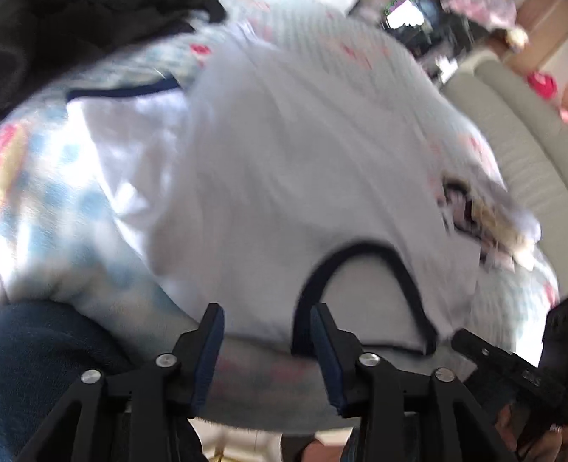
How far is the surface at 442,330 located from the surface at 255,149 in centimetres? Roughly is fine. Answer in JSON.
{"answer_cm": 25}
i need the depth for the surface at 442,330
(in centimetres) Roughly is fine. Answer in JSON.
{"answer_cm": 22}
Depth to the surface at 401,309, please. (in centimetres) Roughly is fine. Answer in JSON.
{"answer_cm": 21}
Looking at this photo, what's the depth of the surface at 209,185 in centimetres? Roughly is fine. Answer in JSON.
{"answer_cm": 17}
